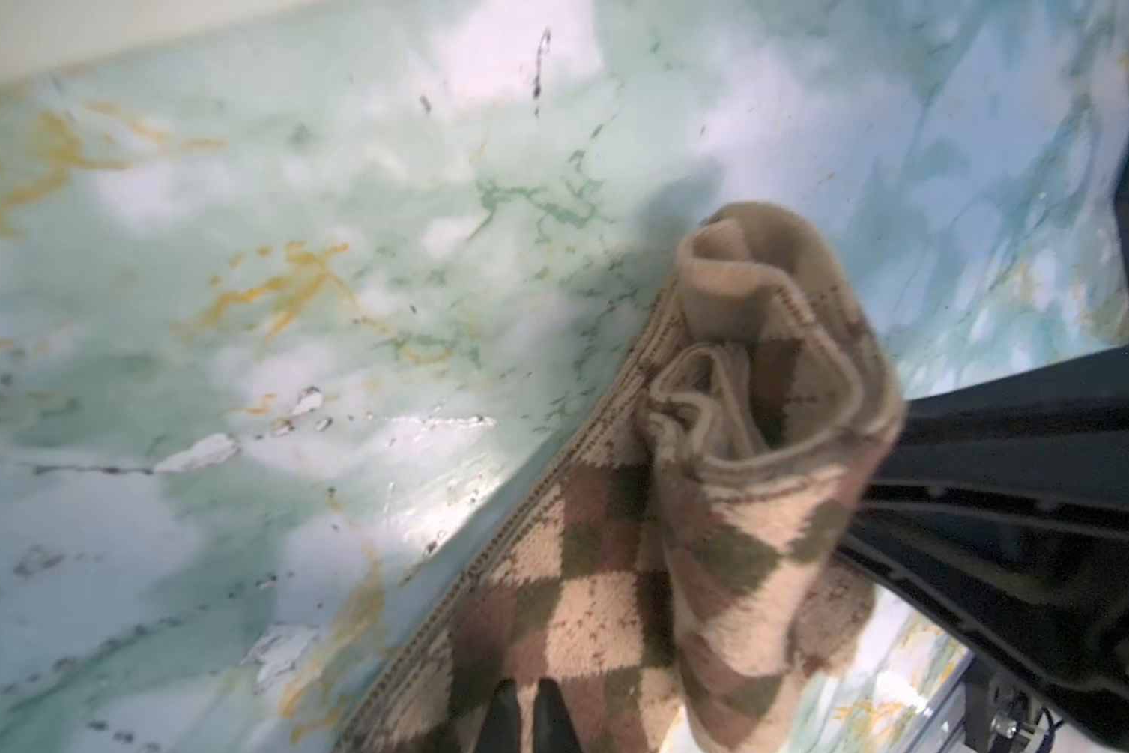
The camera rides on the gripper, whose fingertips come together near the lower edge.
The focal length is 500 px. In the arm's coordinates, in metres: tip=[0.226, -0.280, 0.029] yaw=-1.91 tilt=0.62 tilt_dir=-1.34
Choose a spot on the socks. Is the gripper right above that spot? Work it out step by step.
Socks: at (591, 593)
Going straight down, the gripper lands at: (486, 668)
Error right in the image: about 0.027 m
Error up in the image: about 0.008 m
Image right, in the arm's axes = (cos(yaw), sin(yaw)) = (cos(-1.91), sin(-1.91)) = (-0.333, -0.943)
Image up, in the arm's axes = (-sin(yaw), cos(yaw)) = (0.943, -0.333)
Move = error right * image right + error up * image up = 0.027 * (-0.333, -0.943) + 0.008 * (0.943, -0.333) = (-0.001, -0.028) m
Goal = tip + move = (0.226, -0.280) + (-0.001, -0.028) = (0.225, -0.308) m
Length of the move = sqrt((-0.001)^2 + (-0.028)^2) = 0.028 m
Lined up (within 0.02 m)? 0.028 >= 0.02, so no
